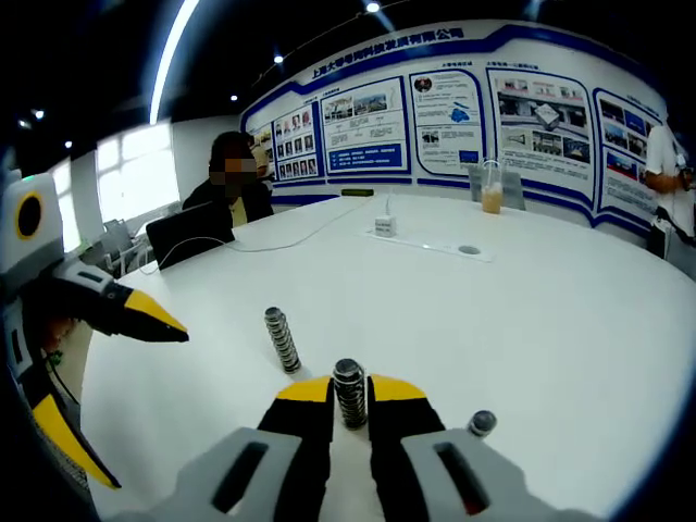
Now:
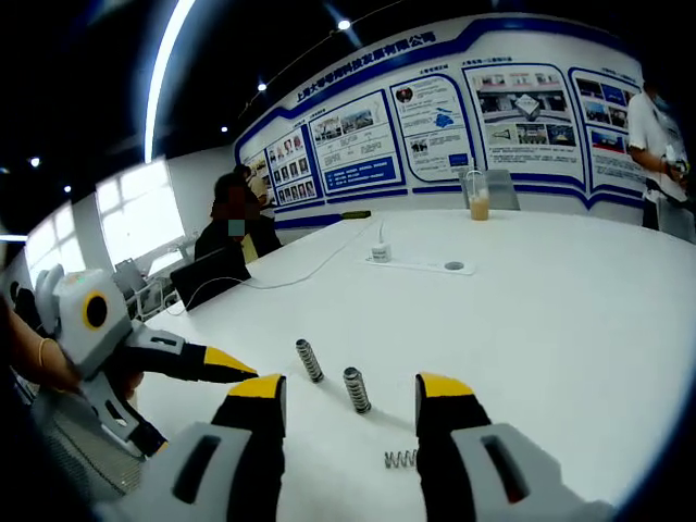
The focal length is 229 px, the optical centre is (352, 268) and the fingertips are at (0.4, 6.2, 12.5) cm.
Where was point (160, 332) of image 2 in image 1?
[91, 267]
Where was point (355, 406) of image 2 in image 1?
[345, 418]
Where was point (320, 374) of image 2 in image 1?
[296, 362]
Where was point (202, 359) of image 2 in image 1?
[124, 302]
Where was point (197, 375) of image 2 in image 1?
[118, 327]
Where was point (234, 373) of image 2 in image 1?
[158, 328]
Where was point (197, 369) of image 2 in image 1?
[118, 316]
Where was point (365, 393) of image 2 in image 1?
[364, 402]
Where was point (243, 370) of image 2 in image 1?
[169, 324]
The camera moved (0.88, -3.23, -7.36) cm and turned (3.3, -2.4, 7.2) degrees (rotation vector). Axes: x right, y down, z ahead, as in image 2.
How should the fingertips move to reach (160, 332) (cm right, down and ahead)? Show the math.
Match in image 1: (91, 267)
Lens distortion: too large to triangulate
Depth by eye ≈ 14.7 cm
Right of the camera ≈ -17.4 cm
Down from the camera ≈ 5.7 cm
Offset = (right, down, depth) - fingertips = (-17.4, 5.7, 14.7) - (0.4, 6.2, 12.5) = (-17.8, -0.5, 2.2) cm
Would the fingertips close on that exact spot? no
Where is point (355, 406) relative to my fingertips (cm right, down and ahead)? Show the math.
Match in image 1: (345, 418)
Lens distortion: too large to triangulate
Depth by eye ≈ 19.0 cm
Right of the camera ≈ 0.3 cm
Down from the camera ≈ 13.1 cm
Offset = (right, down, depth) - fingertips = (0.3, 13.1, 19.0) - (0.4, 6.2, 12.5) = (-0.1, 6.9, 6.5) cm
Would the fingertips close on that exact spot? no
